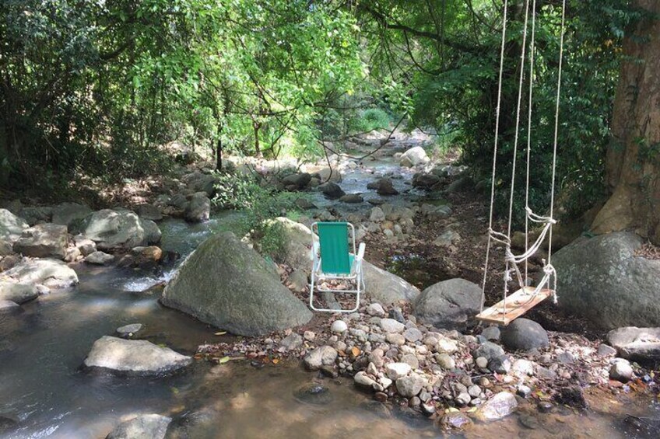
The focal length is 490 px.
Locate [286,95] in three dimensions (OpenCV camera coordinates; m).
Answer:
(-0.56, -1.59, 6.25)

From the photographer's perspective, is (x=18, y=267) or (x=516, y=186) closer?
(x=18, y=267)

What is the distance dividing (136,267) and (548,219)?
5.58 meters

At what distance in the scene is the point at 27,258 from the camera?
6867 mm

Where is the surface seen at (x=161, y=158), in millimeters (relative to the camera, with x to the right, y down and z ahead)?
(-4143, -1512, 12062)

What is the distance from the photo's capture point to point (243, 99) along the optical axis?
7738 millimetres

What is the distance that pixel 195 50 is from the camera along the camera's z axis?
20.7 feet

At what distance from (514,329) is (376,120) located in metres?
13.8

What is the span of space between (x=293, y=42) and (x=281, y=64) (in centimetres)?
79

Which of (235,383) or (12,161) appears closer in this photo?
(235,383)

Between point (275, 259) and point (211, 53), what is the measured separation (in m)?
2.82

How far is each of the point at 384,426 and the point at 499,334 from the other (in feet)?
6.07

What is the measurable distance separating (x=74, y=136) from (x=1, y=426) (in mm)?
8142

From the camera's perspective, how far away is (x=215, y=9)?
5.41m

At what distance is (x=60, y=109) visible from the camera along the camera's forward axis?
9.75m

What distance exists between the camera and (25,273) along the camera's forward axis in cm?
631

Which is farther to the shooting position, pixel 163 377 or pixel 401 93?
pixel 401 93

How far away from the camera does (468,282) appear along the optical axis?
5.62m

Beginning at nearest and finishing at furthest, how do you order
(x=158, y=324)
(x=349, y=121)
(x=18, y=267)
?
(x=158, y=324) < (x=18, y=267) < (x=349, y=121)

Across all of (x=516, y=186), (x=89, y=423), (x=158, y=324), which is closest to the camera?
(x=89, y=423)

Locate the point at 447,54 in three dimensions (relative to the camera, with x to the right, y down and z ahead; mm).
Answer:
(2326, -3276, 9742)

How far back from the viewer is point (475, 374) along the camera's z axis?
425cm

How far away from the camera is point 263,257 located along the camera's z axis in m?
6.11
